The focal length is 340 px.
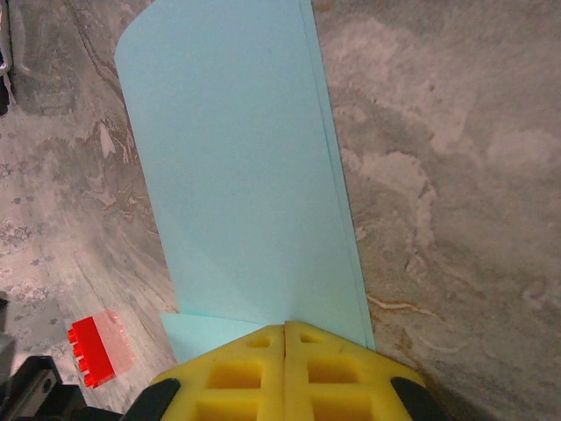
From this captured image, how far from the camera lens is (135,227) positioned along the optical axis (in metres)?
0.176

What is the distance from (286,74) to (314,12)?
0.013 meters

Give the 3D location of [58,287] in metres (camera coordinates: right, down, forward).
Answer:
(-0.359, 0.123, 0.544)

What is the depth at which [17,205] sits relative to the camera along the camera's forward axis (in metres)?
0.598

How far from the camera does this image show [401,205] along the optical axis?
2.41 inches

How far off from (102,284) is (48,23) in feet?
0.619

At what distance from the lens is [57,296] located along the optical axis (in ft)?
1.972

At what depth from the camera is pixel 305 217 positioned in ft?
0.262

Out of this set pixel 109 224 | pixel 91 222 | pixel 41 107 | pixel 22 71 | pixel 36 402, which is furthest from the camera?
pixel 22 71

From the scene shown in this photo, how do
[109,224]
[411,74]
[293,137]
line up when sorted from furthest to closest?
[109,224], [293,137], [411,74]

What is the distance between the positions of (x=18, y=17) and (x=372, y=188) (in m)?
0.337

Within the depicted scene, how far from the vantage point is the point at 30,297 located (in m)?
0.604

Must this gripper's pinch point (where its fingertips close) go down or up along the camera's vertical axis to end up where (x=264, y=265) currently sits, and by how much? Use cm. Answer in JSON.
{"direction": "up", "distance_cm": 2.0}

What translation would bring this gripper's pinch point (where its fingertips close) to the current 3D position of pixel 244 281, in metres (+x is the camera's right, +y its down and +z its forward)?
(-0.013, -0.013, 0.014)

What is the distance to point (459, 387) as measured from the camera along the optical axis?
6.1 centimetres

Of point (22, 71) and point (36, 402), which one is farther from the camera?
point (22, 71)

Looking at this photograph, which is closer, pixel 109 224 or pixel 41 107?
pixel 109 224

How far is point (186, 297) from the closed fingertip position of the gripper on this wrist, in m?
0.068

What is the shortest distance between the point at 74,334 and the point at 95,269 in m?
0.111

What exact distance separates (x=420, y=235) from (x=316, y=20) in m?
0.045

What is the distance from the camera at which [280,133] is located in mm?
79

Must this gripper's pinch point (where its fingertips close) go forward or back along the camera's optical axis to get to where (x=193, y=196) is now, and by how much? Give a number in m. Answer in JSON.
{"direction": "forward", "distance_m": 0.026}

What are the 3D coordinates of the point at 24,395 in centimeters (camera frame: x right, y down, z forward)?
(-11.3, 8.1, 14.9)

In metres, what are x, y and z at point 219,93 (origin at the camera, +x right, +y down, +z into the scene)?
(-0.017, -0.032, 0.094)

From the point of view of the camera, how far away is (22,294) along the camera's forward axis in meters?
0.597

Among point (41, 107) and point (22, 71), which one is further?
point (22, 71)

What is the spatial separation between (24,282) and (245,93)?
69.9 cm
